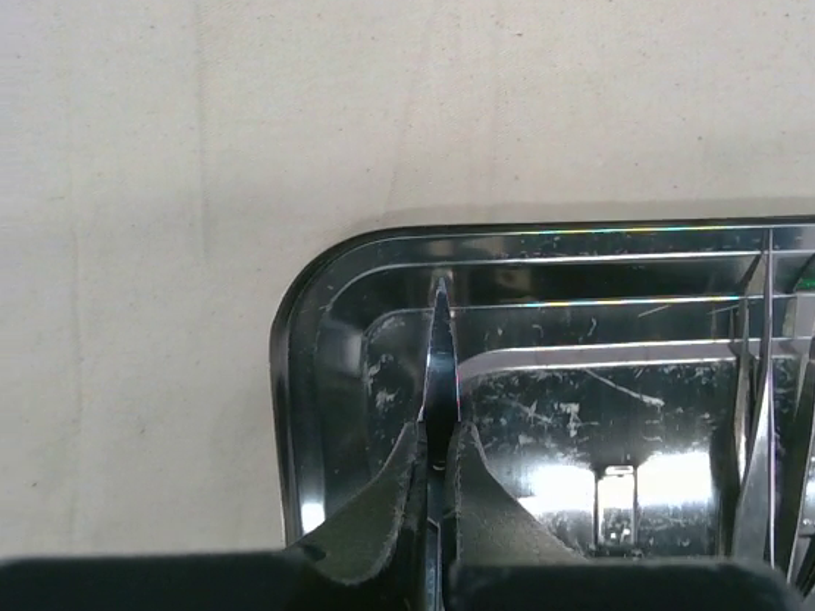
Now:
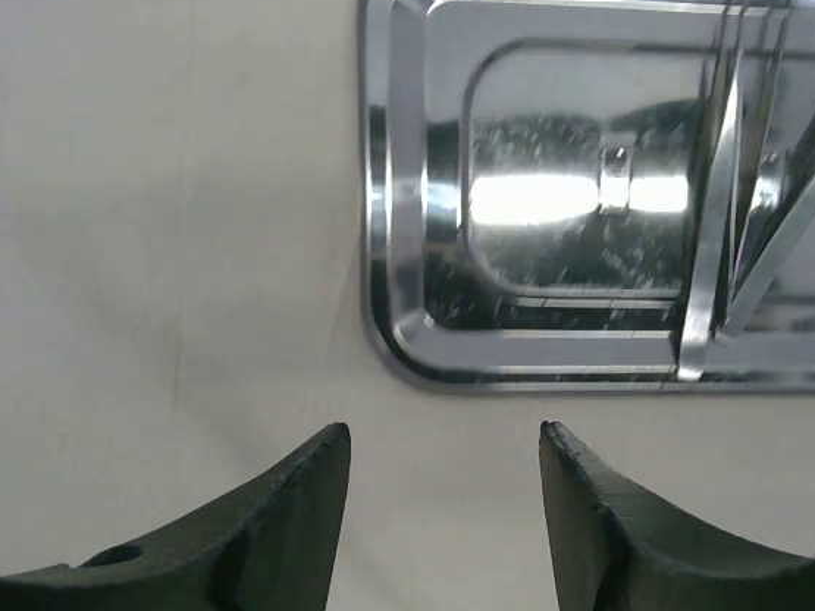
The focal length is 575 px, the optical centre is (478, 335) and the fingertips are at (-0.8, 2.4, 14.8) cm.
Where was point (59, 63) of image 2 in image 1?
out of view
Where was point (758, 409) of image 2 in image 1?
out of view
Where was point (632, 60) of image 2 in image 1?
[629, 373]
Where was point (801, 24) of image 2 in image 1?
out of view
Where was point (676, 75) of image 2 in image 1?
[686, 386]
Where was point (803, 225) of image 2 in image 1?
out of view
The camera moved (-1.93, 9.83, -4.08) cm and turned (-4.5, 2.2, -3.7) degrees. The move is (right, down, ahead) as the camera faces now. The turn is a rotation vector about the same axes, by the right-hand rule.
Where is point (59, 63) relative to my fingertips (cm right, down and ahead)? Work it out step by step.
Same point in image 1: out of view, so can't triangulate
Depth by eye ≈ 19.1 cm
Right of the camera ≈ -14.1 cm
Down from the camera ≈ -9.2 cm
Offset = (right, down, depth) − fingertips = (-14.1, -9.2, 19.1) − (-0.8, 2.4, 14.8) = (-13.3, -11.6, 4.3) cm
Between the fingers? no
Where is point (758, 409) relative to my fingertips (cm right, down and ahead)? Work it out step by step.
Same point in image 1: out of view, so can't triangulate
Depth by eye ≈ 23.5 cm
Right of the camera ≈ 11.6 cm
Down from the camera ≈ 3.0 cm
Offset = (right, down, depth) − fingertips = (11.6, 3.0, 23.5) − (-0.8, 2.4, 14.8) = (12.4, 0.6, 8.7) cm
Between the fingers? no
